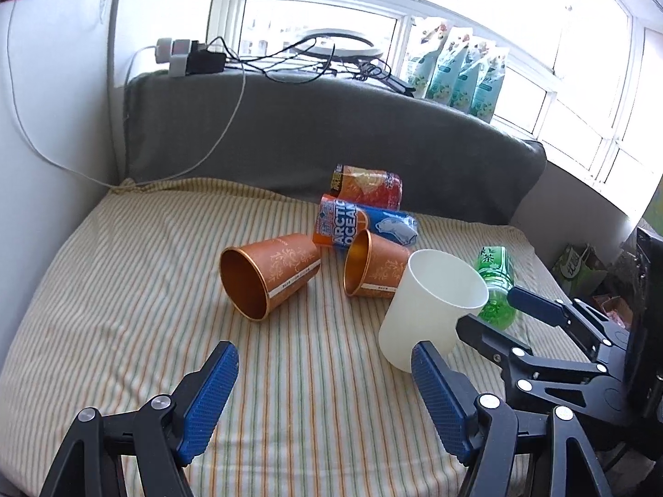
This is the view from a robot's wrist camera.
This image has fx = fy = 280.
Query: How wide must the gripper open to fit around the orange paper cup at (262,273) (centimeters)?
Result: Around 5.9 centimeters.
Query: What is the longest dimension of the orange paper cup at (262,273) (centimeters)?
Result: Around 9.6 centimeters.
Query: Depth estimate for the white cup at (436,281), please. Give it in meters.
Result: Around 0.241 meters.
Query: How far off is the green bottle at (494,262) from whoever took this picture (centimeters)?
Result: Around 30.5 centimeters.
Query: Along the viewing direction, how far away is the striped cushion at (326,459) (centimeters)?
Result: Around 17.3 centimeters.
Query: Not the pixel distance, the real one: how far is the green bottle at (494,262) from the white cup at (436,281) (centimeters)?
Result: Around 13.0 centimeters.
